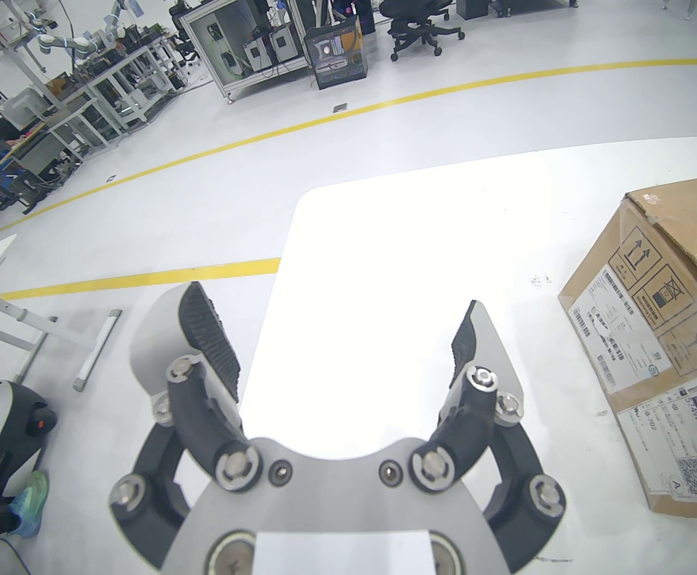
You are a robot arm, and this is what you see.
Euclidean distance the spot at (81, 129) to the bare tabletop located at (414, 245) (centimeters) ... 515
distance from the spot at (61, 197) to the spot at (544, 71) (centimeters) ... 500
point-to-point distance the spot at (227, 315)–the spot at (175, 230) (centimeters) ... 97
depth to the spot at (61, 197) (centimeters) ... 291
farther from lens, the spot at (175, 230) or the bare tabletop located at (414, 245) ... spot at (175, 230)
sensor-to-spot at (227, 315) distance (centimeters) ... 127
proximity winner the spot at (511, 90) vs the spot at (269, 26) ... spot at (511, 90)
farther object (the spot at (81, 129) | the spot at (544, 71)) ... spot at (81, 129)
